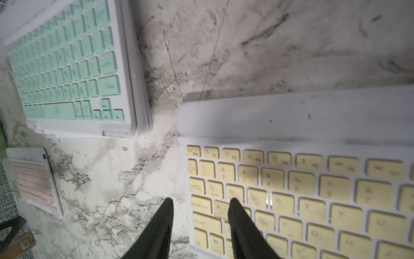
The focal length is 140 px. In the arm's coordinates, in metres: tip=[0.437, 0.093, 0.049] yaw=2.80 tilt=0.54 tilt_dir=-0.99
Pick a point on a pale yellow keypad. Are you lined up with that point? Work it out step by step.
Pale yellow keypad: pixel (310, 190)
Where the gripper would land: (220, 180)
Offset right in the image: about 0.065 m
Offset up in the image: about 0.008 m, after correcting for the viewing angle (in raw pixels, the point is below the landing spot)
Image right, in the arm's axes = (cos(yaw), sin(yaw)) = (cos(2.80), sin(2.80)) = (-0.942, 0.335)
Image up, in the arm's axes = (-sin(yaw), cos(yaw)) = (-0.335, -0.942)
Move = offset right * image right + offset up * image up = 0.065 * (-0.942, 0.335) + 0.008 * (-0.335, -0.942) = (-0.064, 0.014) m
Target = tip + move = (0.437, 0.093) + (-0.064, 0.014) = (0.373, 0.107) m
Distance to move = sqrt((-0.064)^2 + 0.014^2) = 0.066 m
Lined up (within 0.02 m)? 0.066 >= 0.02, so no
